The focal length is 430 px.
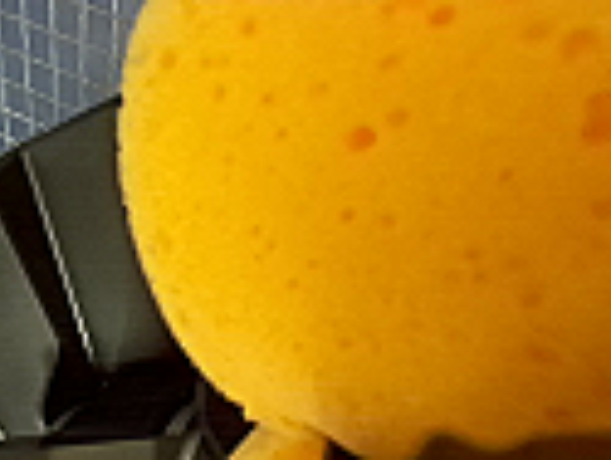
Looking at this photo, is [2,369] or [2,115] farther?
[2,115]

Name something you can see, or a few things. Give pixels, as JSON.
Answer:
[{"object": "sponge", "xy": [432, 222]}]

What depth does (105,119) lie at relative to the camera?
1.186 feet

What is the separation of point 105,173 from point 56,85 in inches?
15.40

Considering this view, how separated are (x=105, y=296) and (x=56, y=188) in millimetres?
113

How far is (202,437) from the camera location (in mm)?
333

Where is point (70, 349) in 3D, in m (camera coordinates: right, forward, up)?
(-0.248, 0.450, -0.127)

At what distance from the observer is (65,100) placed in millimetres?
669

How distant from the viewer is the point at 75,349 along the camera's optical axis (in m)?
0.453

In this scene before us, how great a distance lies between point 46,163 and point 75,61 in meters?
0.311

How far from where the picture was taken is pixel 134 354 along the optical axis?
436 mm

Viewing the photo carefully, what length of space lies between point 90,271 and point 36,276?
5.4 cm

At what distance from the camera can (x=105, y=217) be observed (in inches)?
15.51

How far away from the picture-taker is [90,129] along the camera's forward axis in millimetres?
369

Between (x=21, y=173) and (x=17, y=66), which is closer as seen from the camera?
(x=21, y=173)

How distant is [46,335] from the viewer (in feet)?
1.440

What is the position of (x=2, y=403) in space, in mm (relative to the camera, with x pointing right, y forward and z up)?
(-374, 523, -215)
